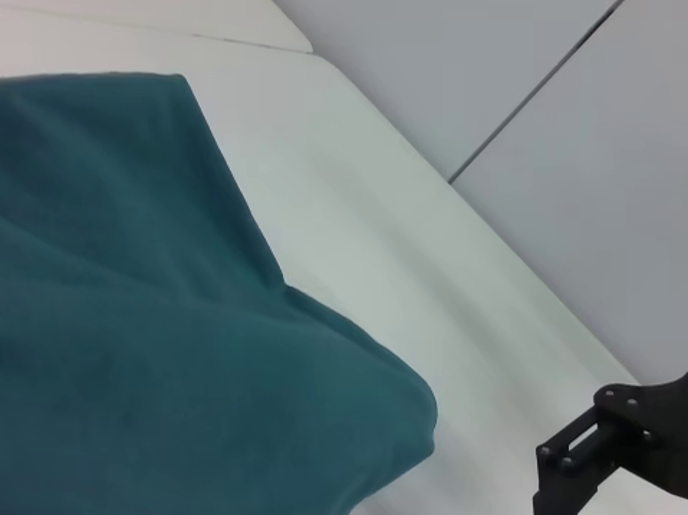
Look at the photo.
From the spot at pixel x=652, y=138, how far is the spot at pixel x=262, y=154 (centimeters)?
37.0 cm
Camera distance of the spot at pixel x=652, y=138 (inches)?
30.3 in
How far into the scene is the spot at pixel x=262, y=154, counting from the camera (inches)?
23.3 in
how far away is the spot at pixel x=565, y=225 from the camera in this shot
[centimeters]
81.5 cm
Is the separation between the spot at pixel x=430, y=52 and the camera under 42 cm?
no
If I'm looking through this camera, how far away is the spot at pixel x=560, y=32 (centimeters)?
78.6 cm
